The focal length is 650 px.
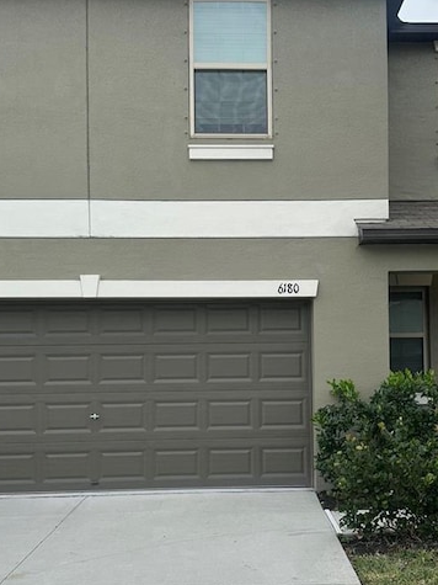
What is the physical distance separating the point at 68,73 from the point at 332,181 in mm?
3466

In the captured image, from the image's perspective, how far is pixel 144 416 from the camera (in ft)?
26.4

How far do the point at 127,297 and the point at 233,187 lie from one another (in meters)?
1.85

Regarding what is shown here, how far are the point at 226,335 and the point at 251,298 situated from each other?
569mm

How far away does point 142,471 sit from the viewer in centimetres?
798

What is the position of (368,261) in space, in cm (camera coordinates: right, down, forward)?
(182, -37, 786)

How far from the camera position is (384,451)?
229 inches

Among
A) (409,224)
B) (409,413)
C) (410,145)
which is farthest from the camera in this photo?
(410,145)

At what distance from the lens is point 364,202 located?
7.95 meters

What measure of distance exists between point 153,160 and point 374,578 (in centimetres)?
538

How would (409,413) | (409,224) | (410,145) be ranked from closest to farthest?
1. (409,413)
2. (409,224)
3. (410,145)

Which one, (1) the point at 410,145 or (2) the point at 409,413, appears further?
(1) the point at 410,145

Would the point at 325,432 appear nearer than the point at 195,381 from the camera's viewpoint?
Yes

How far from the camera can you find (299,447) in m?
7.92

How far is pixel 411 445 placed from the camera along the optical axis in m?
5.77

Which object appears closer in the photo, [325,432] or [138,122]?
[325,432]

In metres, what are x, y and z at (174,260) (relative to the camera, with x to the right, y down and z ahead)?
(-0.54, -0.38, 7.99)

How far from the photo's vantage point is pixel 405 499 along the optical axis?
5.68 m

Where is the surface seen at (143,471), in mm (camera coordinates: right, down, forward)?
(-930, 2206, 7978)

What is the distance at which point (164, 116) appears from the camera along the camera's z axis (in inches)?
320

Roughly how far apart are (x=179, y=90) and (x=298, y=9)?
179cm

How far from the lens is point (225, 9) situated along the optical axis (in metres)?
8.29

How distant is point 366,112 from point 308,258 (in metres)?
1.94
